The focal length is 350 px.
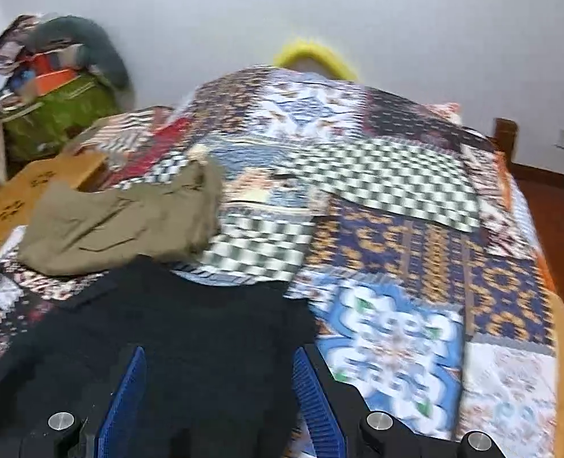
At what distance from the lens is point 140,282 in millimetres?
286

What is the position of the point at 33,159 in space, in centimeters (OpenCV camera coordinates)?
(-123.7, -40.0, 144.8)

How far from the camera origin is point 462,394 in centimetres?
23.8

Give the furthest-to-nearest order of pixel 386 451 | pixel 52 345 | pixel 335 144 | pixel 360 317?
pixel 335 144 → pixel 360 317 → pixel 52 345 → pixel 386 451

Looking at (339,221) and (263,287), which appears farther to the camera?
(339,221)

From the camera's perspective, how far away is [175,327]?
0.249 meters

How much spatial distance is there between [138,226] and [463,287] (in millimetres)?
373

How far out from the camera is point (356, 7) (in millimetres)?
1208

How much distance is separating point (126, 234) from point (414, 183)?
384 millimetres

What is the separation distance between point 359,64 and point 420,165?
1.081m

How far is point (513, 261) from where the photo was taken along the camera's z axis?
1.121ft

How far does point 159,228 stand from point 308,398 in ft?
1.067

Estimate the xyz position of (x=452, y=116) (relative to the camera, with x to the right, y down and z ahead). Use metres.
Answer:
(0.428, -0.280, 0.766)

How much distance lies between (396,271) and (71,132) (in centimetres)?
126.0

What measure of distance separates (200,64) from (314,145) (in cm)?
119.3

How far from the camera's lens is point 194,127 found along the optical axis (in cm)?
65.2

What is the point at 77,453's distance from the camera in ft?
0.184

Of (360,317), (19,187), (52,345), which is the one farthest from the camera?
(19,187)

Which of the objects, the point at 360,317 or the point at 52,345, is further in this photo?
the point at 360,317

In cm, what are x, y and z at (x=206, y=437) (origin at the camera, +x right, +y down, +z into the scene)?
(-4.1, 12.4, 17.9)

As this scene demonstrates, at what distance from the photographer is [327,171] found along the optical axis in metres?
0.458

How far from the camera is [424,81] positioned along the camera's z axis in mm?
1344
